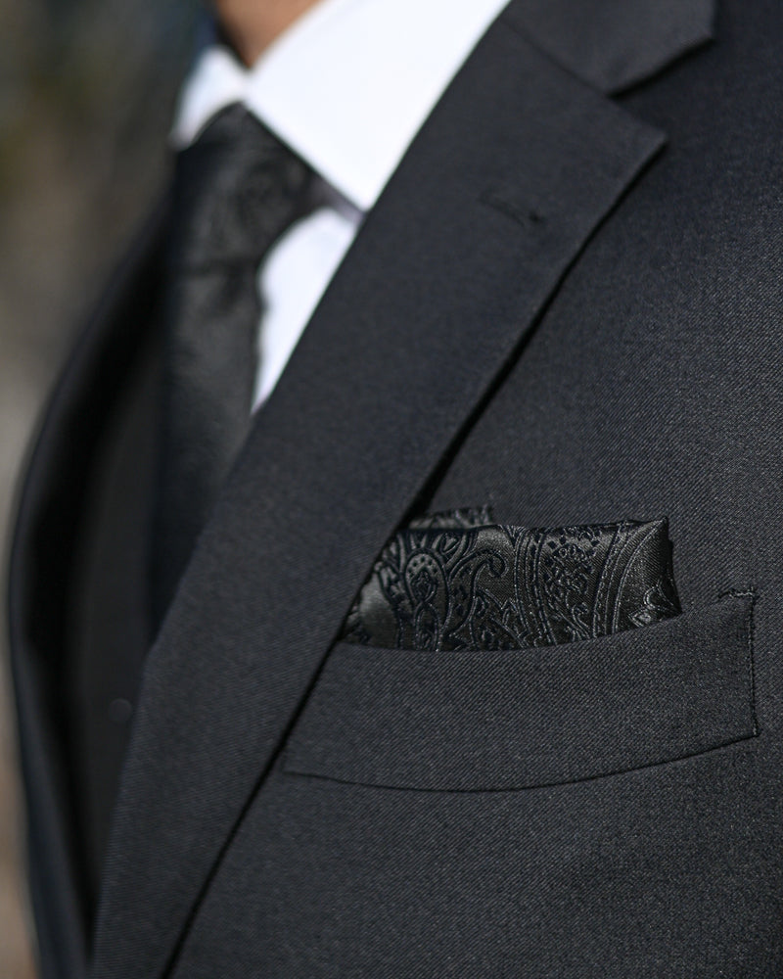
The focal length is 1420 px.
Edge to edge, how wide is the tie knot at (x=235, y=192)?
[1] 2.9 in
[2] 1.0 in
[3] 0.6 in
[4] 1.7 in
4
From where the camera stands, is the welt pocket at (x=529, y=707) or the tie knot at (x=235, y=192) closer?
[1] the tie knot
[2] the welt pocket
2
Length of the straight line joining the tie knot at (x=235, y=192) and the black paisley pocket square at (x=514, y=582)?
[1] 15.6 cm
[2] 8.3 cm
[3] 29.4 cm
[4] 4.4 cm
1
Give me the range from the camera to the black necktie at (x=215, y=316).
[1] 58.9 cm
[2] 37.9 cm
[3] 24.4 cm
2
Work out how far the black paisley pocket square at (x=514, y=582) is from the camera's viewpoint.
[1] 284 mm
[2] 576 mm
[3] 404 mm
1
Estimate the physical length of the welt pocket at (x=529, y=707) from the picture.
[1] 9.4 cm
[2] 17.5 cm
1
